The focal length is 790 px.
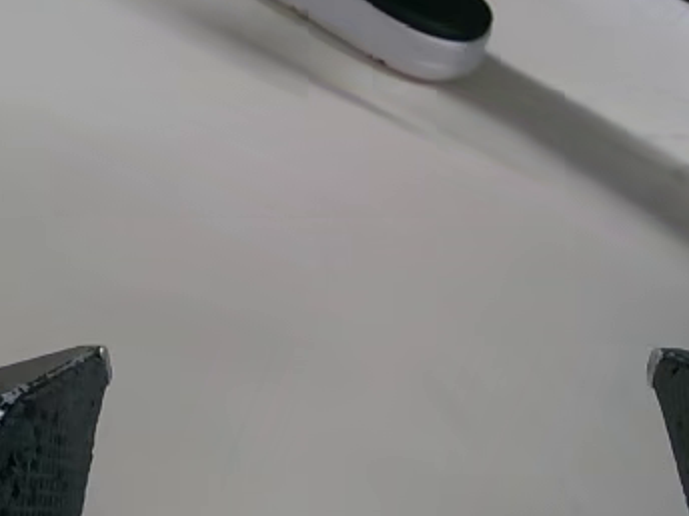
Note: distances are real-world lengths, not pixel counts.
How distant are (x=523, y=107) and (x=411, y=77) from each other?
0.066m

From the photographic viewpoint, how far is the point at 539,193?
0.374m

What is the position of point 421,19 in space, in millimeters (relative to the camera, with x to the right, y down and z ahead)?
(35, -110, 372)

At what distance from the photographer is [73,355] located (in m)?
0.093

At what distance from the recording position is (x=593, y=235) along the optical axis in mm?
366

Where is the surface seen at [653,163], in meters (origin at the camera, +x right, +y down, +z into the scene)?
(0.166, -0.051, 0.434)

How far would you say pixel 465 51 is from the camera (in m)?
0.379

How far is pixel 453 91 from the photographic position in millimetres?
410

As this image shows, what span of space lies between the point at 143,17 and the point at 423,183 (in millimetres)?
143

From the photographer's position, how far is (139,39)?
0.336 meters

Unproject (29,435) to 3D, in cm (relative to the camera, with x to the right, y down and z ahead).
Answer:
(-3.0, 1.7, 7.2)

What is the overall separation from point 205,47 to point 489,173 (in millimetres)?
140

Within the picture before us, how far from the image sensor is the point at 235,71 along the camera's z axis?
34.6cm

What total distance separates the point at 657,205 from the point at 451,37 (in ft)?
0.446

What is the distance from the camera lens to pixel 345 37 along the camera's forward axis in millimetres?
385

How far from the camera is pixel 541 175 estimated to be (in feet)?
1.264
